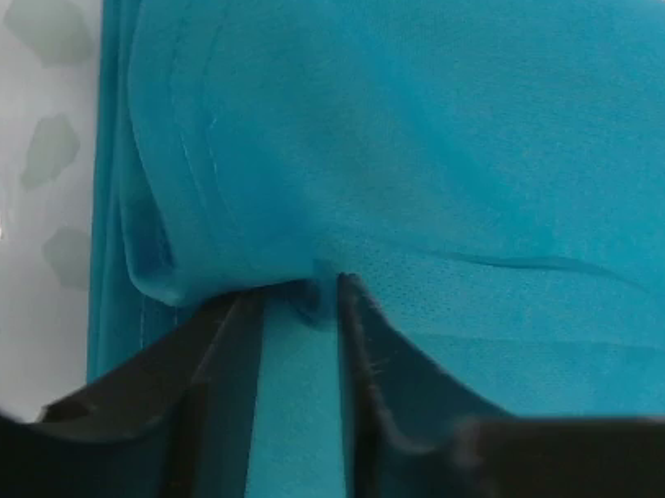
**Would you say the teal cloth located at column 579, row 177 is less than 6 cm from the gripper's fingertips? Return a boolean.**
false

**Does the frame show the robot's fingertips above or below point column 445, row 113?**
below

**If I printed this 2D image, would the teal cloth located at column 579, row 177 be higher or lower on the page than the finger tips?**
higher

